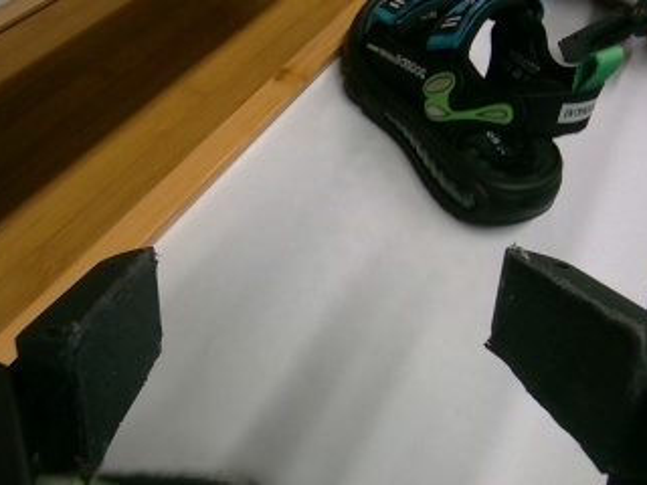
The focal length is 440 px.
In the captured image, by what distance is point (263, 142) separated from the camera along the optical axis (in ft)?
0.913

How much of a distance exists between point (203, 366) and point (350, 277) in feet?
0.290

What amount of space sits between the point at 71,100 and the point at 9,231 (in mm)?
101

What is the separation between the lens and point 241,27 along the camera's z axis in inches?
12.89

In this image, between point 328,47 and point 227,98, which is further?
point 328,47

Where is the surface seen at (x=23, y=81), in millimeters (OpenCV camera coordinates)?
(-201, -108, 277)

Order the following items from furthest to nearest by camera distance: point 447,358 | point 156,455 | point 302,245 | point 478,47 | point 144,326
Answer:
point 478,47 > point 302,245 > point 447,358 > point 156,455 > point 144,326

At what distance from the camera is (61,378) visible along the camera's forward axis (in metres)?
0.061

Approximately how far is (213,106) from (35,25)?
159 millimetres

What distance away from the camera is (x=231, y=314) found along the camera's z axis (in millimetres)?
220

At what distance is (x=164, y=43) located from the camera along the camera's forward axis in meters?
0.310

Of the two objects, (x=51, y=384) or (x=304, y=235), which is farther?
(x=304, y=235)

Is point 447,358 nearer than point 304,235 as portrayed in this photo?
Yes

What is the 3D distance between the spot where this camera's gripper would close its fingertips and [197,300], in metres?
0.127

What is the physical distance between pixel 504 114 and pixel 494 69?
0.223 feet

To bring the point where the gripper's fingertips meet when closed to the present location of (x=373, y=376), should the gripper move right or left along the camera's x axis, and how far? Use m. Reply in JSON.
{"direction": "right", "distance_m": 0.023}

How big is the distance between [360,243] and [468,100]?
0.307ft

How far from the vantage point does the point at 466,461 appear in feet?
0.654

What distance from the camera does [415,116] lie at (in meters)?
0.267

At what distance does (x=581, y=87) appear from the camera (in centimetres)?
20.7

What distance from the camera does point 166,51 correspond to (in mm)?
306

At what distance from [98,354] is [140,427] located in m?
0.145

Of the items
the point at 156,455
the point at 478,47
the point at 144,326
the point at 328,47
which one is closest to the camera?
the point at 144,326

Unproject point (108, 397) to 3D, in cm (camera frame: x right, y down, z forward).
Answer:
(-3.6, 2.6, 7.1)

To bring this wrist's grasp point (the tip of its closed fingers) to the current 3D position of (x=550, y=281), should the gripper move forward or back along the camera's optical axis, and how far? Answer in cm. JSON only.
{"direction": "back", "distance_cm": 2.8}

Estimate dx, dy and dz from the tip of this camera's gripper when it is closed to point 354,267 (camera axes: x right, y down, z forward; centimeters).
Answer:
(1.6, 0.6, 12.7)

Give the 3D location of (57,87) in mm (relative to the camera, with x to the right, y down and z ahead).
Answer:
(-177, -103, 278)
